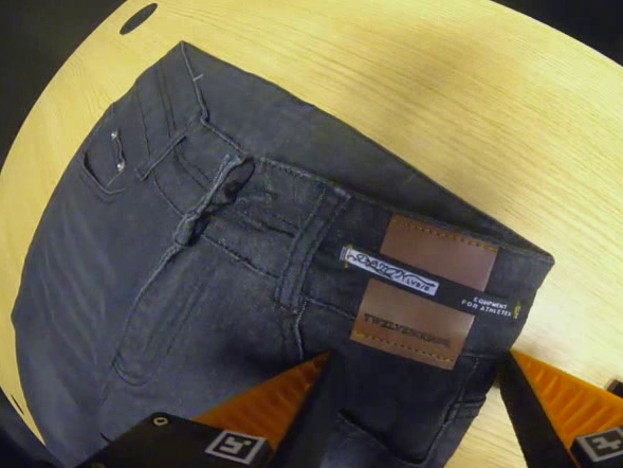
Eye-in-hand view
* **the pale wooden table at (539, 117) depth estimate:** 5 inches
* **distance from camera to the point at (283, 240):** 6 inches
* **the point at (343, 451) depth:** 5 inches
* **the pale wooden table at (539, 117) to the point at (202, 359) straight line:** 9 inches
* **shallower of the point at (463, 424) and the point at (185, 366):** The point at (463, 424)
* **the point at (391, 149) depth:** 6 inches
